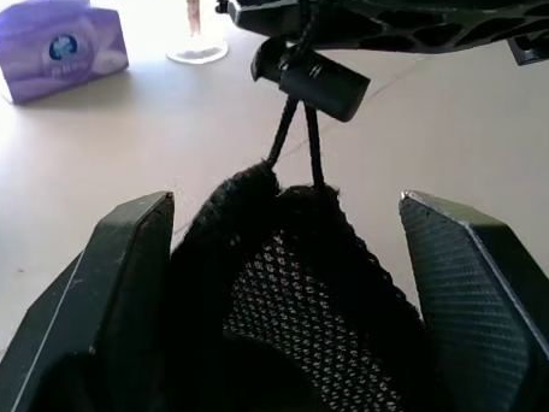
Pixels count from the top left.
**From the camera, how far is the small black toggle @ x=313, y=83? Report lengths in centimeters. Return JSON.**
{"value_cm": 9.6}

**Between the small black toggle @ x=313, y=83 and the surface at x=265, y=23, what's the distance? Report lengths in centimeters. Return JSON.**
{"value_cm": 1.6}

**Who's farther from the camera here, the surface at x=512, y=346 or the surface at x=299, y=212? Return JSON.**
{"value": "surface at x=299, y=212"}

